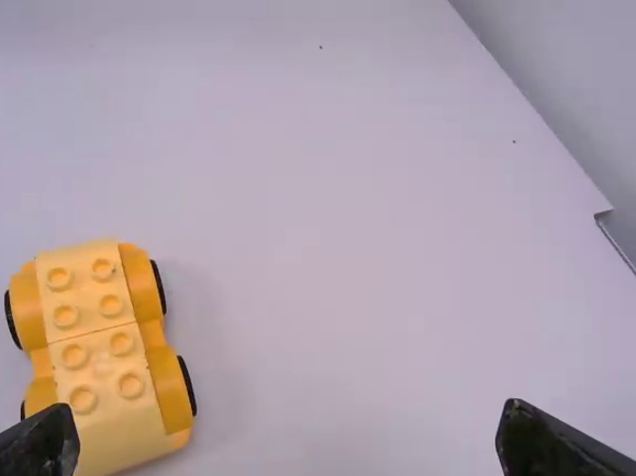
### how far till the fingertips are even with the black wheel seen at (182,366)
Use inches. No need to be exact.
approximately 3 inches

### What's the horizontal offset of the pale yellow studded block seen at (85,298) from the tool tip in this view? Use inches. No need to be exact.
left 3 inches

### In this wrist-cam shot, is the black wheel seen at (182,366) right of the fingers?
nope

